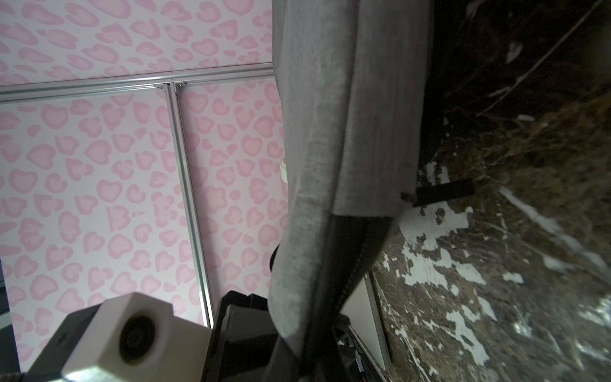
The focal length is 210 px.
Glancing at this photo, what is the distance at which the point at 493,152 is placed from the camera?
5.14 inches

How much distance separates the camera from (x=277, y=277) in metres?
0.080

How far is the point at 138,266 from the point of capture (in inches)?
27.14

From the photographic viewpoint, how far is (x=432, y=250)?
0.647ft

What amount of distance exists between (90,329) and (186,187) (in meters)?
0.648

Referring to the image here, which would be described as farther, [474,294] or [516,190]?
[474,294]

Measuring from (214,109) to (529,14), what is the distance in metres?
0.771

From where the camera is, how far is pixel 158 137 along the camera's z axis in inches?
27.54

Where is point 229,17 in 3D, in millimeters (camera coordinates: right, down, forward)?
(-183, -402, 530)

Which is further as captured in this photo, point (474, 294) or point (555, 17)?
point (474, 294)

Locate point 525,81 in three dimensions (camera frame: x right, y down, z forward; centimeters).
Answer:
(11.5, -5.3, 11.0)

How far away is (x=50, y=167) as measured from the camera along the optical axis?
0.654m

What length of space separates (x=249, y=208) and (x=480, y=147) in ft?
2.243

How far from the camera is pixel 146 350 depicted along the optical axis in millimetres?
107

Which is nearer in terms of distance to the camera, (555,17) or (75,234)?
(555,17)

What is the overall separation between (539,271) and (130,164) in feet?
2.952

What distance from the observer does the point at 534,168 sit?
0.113 meters

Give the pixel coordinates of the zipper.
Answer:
[357,264]
